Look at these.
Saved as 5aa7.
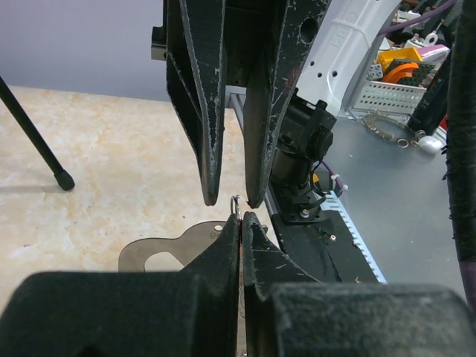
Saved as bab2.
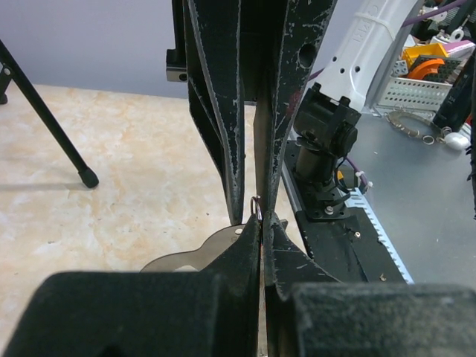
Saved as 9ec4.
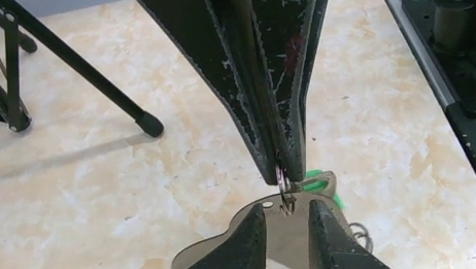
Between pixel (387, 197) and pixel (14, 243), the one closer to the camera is pixel (387, 197).
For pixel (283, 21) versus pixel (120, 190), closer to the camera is pixel (283, 21).
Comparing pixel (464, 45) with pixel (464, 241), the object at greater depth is pixel (464, 45).
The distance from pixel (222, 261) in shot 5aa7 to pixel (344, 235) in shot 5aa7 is 16.4 inches.
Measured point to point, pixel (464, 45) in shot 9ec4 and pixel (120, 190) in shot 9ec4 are 14.1 inches apart.
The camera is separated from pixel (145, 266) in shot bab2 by 14.5 inches.
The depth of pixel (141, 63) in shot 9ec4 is 21.8 inches.
